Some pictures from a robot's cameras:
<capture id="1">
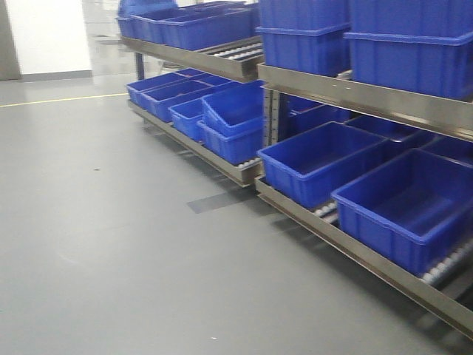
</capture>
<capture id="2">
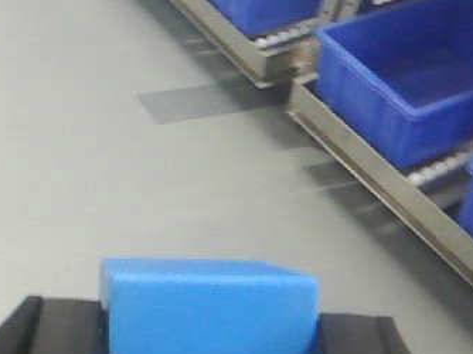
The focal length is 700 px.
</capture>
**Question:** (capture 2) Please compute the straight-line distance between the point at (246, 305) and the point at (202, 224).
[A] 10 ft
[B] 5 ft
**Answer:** B

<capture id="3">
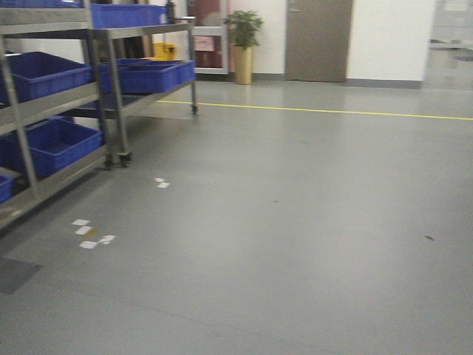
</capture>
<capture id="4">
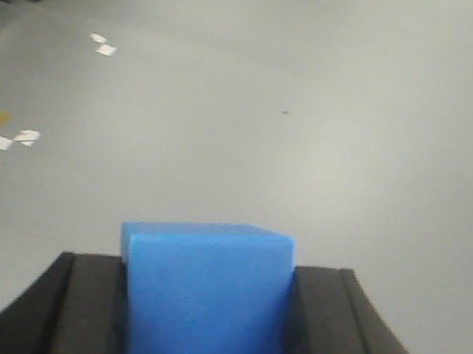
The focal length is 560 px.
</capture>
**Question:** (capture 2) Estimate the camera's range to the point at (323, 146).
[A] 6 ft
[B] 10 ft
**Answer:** A

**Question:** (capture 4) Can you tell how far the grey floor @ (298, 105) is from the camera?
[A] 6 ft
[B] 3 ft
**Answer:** A

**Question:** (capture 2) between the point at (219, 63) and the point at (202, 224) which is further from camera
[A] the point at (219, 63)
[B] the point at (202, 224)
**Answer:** A

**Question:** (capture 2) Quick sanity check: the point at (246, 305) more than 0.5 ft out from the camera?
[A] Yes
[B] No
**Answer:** B

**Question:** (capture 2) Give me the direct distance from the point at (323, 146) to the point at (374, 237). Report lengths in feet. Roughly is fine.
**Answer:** 1 ft

